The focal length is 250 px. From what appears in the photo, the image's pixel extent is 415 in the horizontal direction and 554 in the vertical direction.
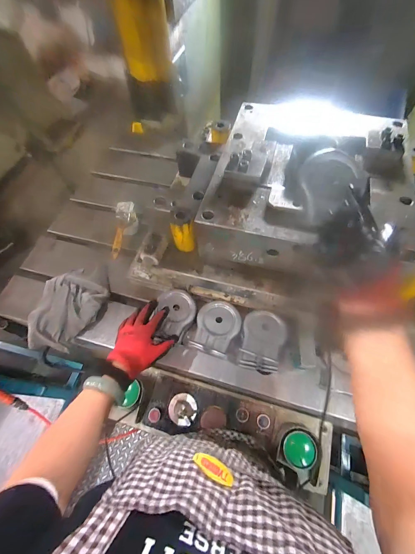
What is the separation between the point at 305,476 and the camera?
534mm

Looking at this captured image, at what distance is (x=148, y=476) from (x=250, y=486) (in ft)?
0.342

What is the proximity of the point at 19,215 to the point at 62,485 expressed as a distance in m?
1.943

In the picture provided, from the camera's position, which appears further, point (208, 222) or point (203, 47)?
point (203, 47)

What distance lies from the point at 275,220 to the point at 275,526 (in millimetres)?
397

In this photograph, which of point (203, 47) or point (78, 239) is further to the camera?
point (203, 47)

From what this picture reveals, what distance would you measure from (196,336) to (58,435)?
28.5 centimetres

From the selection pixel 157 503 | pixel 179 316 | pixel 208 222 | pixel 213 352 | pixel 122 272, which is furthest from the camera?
pixel 122 272

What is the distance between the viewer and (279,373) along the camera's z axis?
0.596 metres

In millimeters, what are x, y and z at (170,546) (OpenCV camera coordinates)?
(-28, 206, 193)

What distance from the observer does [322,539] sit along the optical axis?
0.722 ft

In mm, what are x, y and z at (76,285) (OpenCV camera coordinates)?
(-334, 22, 644)

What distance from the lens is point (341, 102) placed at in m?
1.346

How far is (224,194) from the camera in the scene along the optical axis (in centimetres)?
48.7

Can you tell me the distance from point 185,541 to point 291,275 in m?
0.404

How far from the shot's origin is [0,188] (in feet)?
5.656

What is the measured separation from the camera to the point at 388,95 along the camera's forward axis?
1.179 meters

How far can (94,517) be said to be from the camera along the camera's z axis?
0.201 m

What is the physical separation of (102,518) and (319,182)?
47.0 centimetres

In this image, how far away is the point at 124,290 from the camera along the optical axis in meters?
0.706

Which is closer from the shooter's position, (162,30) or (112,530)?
(112,530)

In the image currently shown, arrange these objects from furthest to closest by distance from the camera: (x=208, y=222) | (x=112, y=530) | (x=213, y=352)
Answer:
(x=213, y=352) > (x=208, y=222) > (x=112, y=530)

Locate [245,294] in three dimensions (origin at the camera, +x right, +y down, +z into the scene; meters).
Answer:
(0.083, 0.039, 0.558)
